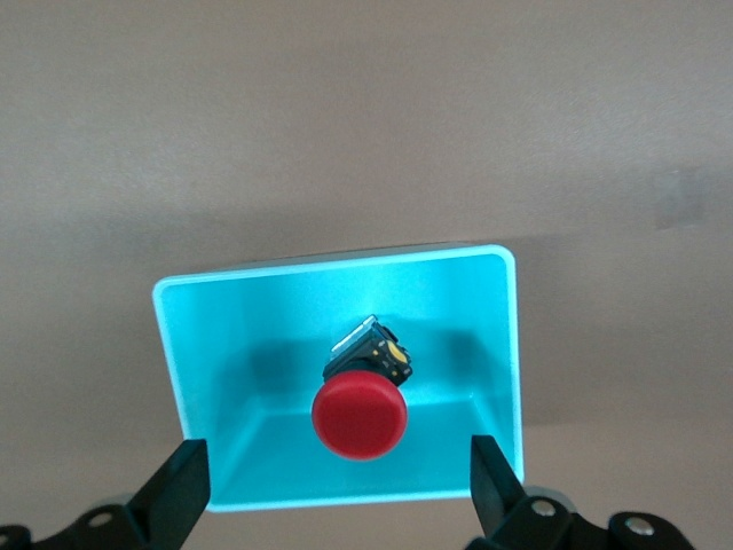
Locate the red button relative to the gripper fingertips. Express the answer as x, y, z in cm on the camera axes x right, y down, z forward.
(0.6, -1.2, 0.9)
